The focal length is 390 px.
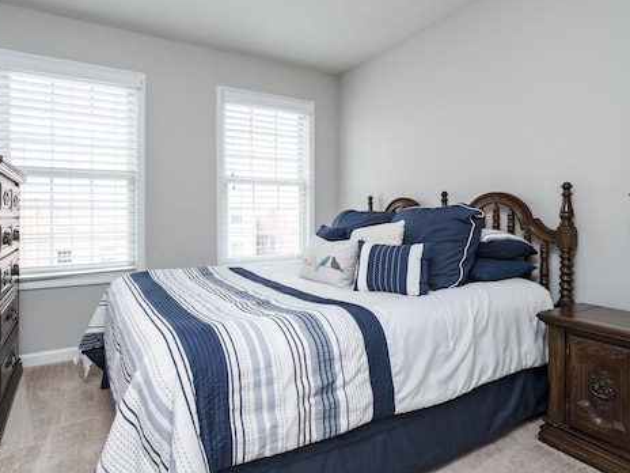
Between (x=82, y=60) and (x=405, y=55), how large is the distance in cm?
266

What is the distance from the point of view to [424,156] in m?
3.28

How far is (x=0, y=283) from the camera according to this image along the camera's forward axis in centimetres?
193

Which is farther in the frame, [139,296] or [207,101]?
[207,101]

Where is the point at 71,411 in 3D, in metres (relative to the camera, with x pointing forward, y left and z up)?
(2.17, 1.40, -1.00)

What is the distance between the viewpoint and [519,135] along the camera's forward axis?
8.60 feet

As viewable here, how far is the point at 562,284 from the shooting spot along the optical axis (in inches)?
93.9

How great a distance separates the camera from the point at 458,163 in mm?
3013

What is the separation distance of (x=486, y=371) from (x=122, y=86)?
3.20 m

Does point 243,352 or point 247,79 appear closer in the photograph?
point 243,352

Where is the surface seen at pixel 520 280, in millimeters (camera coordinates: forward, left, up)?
(2358, -1170, -248)

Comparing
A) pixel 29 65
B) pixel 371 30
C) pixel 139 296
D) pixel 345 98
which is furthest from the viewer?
pixel 345 98

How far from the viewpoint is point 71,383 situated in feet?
8.23

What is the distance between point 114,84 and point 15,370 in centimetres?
221

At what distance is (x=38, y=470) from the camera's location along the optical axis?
165 centimetres

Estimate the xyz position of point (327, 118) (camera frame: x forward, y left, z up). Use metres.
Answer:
(4.17, -0.13, 1.27)

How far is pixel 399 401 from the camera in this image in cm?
159

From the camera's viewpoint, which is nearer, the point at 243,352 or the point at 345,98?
the point at 243,352

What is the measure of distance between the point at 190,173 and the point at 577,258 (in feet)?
9.45

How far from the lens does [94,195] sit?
2980 millimetres

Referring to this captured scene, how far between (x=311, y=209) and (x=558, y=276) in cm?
227

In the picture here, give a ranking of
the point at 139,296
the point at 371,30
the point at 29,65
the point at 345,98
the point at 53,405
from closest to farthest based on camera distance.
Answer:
the point at 139,296 → the point at 53,405 → the point at 29,65 → the point at 371,30 → the point at 345,98

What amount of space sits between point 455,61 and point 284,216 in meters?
2.03
